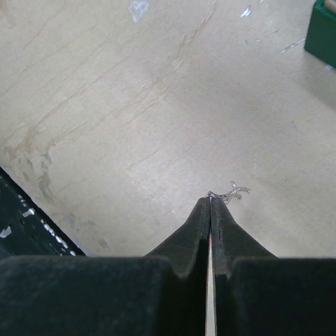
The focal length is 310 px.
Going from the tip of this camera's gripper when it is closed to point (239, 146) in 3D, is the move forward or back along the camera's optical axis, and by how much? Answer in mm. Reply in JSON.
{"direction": "forward", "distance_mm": 68}

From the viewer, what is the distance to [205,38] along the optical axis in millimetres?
224

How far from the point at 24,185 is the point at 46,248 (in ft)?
0.19

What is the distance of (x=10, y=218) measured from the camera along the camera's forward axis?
282 mm

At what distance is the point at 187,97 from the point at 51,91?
0.12 m

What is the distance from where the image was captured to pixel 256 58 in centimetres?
21.1

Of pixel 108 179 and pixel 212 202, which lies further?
pixel 108 179

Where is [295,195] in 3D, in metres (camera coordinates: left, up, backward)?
(-0.089, -0.019, -0.201)

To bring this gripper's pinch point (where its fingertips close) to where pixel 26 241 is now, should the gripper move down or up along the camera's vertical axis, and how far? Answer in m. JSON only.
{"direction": "down", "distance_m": 0.044}

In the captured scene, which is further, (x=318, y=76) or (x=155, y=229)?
(x=155, y=229)

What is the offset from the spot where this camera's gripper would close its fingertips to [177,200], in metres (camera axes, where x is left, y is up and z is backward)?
(0.013, -0.006, -0.084)

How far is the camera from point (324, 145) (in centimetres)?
19.5

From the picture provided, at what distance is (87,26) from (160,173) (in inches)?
5.31

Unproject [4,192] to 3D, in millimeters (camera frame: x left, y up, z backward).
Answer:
(140, -21, -284)

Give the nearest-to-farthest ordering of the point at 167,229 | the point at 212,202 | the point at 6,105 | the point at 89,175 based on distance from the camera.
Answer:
1. the point at 212,202
2. the point at 167,229
3. the point at 89,175
4. the point at 6,105

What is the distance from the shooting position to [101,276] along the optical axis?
0.03m

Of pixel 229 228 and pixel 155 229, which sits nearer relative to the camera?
pixel 229 228

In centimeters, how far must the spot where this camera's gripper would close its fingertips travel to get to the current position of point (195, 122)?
9.5

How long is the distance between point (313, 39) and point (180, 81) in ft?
0.32

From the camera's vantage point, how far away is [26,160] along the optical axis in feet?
0.92

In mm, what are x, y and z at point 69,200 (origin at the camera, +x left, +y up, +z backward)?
(80, -26, -265)

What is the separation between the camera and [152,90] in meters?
0.24

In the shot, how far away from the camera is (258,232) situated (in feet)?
0.69

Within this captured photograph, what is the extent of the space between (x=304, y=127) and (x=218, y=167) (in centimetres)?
6.6

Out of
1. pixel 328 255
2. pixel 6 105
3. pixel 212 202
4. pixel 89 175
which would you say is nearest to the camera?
pixel 212 202

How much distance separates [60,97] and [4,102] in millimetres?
57

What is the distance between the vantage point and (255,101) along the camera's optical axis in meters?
0.21
